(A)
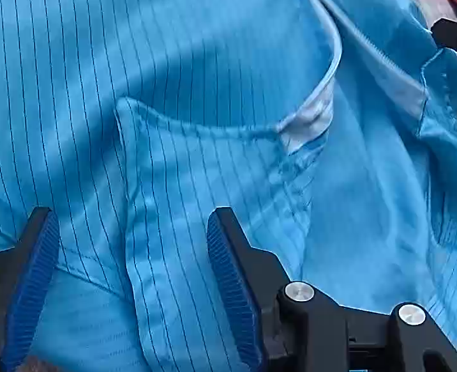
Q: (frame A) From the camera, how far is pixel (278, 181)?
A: ~13.3cm.
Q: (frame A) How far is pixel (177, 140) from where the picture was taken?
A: ~11.6cm.
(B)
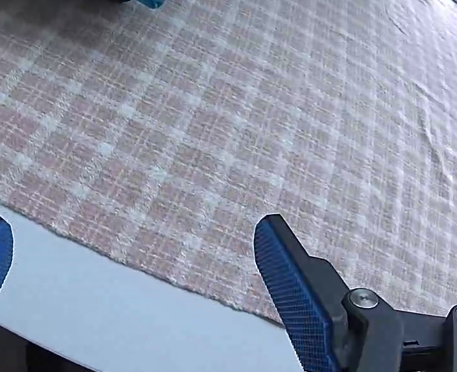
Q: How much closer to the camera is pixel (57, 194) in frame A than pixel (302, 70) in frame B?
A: 23.5cm.
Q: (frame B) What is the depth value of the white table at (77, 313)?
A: ~20.8cm.
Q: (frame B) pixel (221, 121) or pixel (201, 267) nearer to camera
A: Pixel (201, 267).
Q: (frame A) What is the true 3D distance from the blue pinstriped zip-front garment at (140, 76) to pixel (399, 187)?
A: ~13.4cm.
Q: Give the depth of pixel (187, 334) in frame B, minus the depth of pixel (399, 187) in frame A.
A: 5.0cm.
